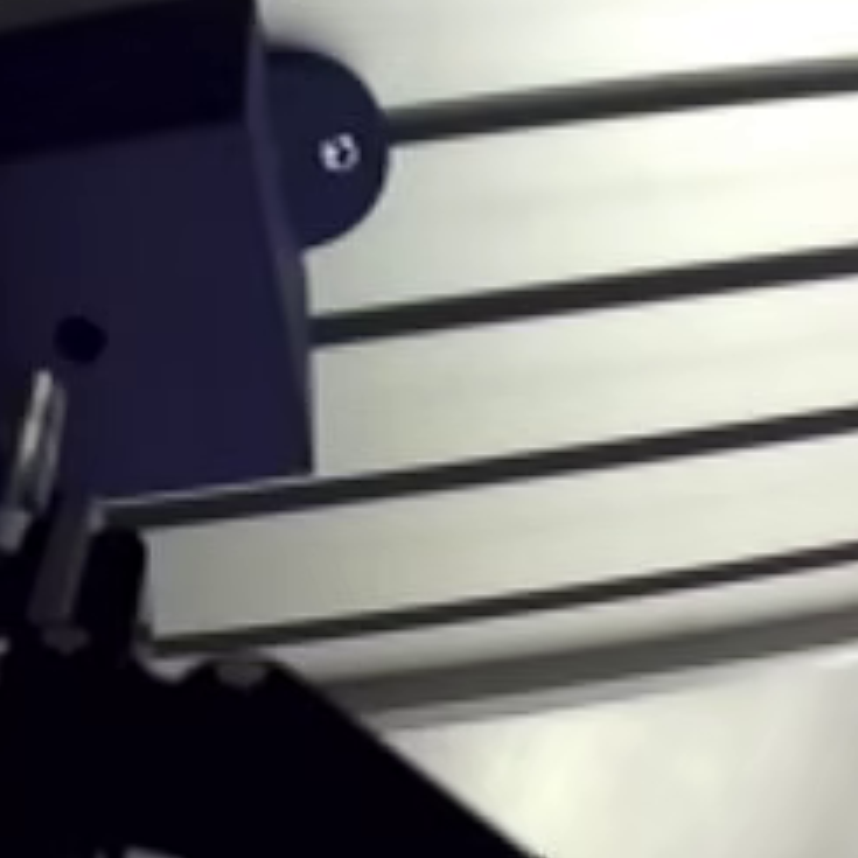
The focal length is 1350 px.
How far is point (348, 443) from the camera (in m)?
0.34
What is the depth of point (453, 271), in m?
0.31
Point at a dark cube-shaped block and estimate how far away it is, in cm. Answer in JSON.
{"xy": [57, 197], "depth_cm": 22.2}
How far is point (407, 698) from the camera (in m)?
0.39
